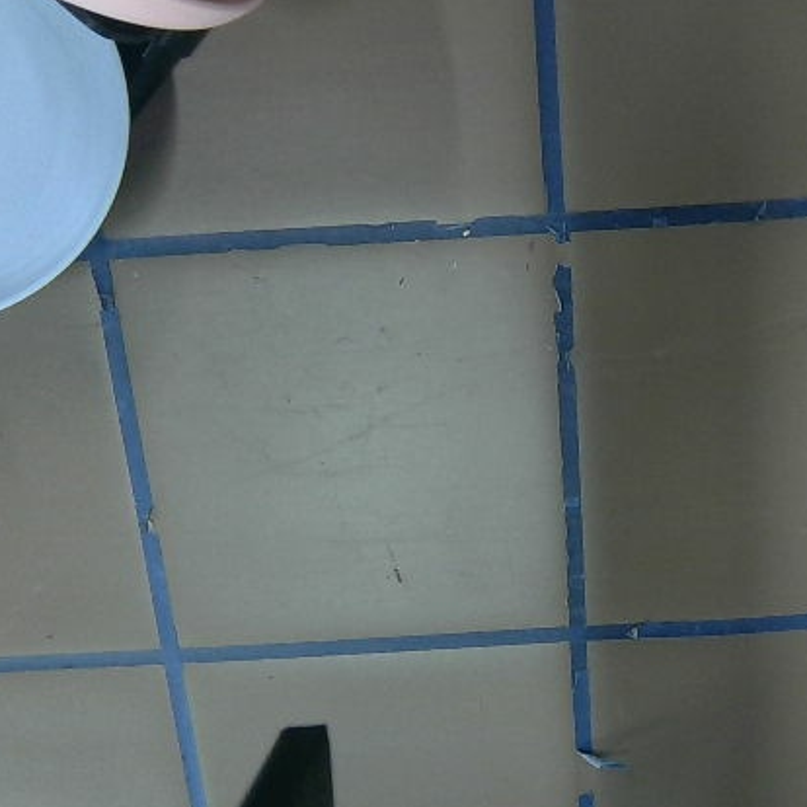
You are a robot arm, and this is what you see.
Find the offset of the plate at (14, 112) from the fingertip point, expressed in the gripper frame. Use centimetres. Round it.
left by 25 cm, then up by 17 cm, then forward by 26 cm
